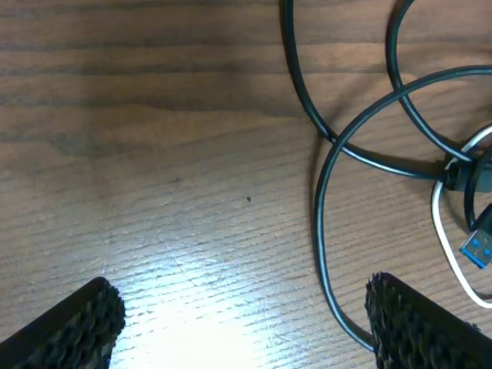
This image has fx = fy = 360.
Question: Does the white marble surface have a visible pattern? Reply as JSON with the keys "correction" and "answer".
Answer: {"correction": "The surface is brown wood, not white marble.", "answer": "Yes, it has a visible wood grain."}

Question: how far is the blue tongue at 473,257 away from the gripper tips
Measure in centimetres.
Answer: Approx. 14.1 centimetres

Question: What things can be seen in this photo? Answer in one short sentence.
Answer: There are black cables, a white cable, a connector with a blue part, a wooden surface and two dark gripper fingertips.

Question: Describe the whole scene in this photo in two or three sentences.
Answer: Black cables curve across the right side of a brown wooden surface, along with a thinner white cable and a connector with a blue part near the right edge. Most of the left side of the surface is empty, and bright light reflects off it near the bottom. Two dark, textured gripper fingertips show in the lower corners.

